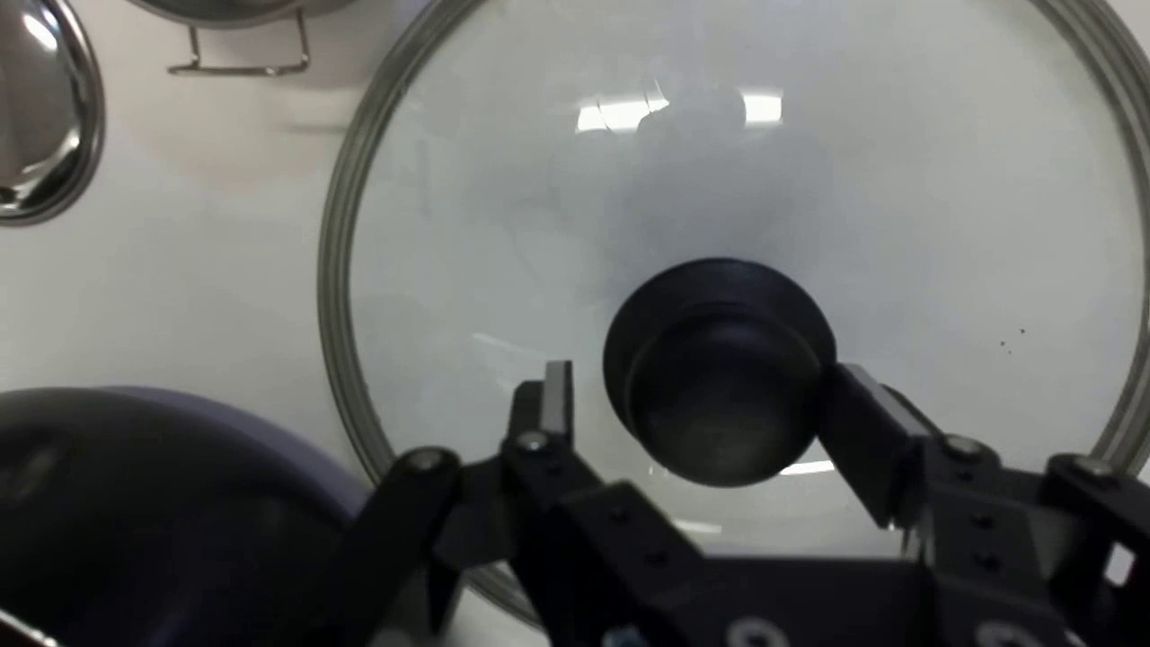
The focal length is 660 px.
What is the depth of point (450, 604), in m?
0.11
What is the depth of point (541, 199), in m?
0.21
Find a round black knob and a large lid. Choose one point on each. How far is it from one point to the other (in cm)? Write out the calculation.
Round black knob: pixel (720, 340), depth ≈ 16.4 cm
Large lid: pixel (884, 146), depth ≈ 19.2 cm
Gap across the image ≈ 7.7 cm
Depth gap = 19.2 - 16.4 = 2.8 cm
Distance = sqrt(gap across the image^2 + depth gap^2) = sqrt(7.7^2 + 2.8^2) = 8.2 cm
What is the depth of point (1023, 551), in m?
0.09
